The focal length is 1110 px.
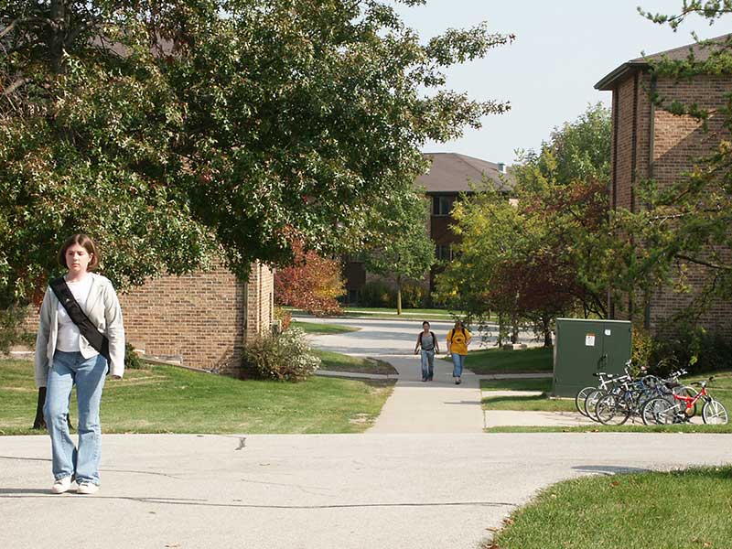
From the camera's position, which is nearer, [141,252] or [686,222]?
[686,222]

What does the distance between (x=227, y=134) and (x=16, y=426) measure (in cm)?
522

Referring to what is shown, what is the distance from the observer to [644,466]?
36.1 feet

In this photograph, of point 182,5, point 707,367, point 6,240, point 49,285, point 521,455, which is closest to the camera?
point 49,285

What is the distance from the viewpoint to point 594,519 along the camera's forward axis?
7.59 metres

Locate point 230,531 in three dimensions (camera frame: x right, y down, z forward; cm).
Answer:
(-84, 159, 686)

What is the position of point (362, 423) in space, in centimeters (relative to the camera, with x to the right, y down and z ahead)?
(-5, 251, 1874)

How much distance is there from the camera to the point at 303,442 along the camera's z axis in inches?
478

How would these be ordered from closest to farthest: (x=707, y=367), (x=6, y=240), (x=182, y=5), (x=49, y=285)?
(x=49, y=285) < (x=6, y=240) < (x=182, y=5) < (x=707, y=367)

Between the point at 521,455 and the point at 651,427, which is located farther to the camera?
the point at 651,427

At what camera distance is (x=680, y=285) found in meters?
15.4

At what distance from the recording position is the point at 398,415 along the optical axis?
20.3m

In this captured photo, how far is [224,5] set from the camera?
16.8 meters

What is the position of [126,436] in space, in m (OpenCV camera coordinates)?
(-2.62, 1.78, 12.15)

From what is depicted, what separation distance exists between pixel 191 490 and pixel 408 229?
50852mm

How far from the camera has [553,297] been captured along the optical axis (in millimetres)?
32758

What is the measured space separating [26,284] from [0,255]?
617 mm

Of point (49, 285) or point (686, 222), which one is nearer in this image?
point (49, 285)

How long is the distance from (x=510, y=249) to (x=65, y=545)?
27925 millimetres

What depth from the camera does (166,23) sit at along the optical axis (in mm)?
17042

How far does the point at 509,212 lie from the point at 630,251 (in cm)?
2958

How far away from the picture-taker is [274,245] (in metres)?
17.6

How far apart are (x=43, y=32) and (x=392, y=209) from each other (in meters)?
39.6
